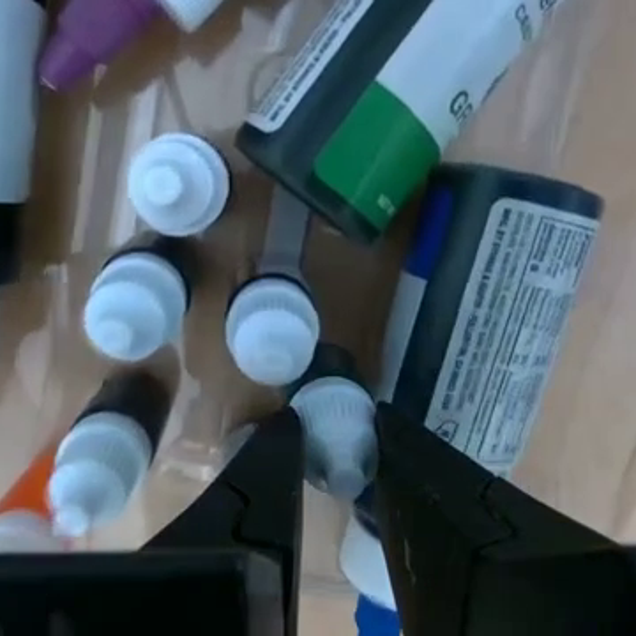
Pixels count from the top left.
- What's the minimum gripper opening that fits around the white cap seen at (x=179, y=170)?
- ~17 millimeters.
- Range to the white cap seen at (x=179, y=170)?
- ~97 millimeters.
